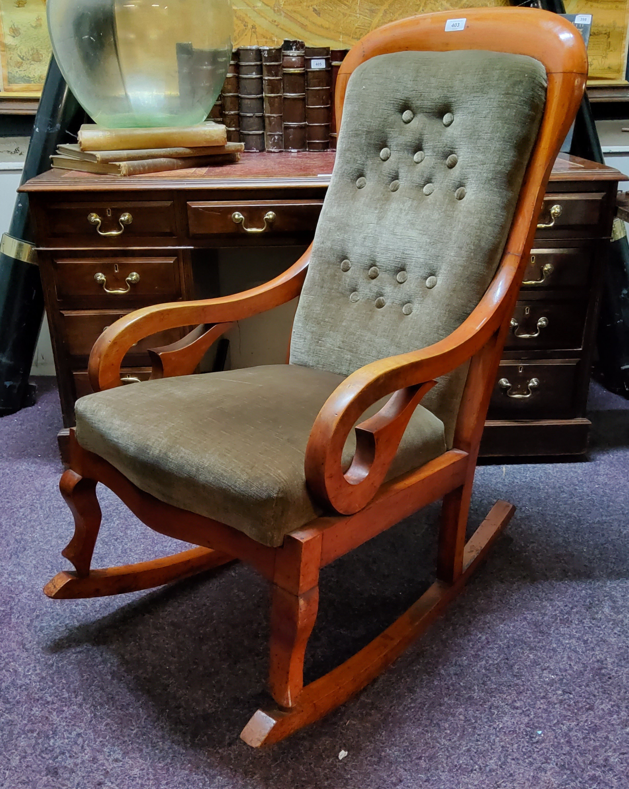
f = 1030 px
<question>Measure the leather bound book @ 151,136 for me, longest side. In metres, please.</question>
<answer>0.31</answer>
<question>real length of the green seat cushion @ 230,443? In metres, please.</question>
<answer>0.55</answer>
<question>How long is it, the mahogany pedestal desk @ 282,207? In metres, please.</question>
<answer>1.18</answer>
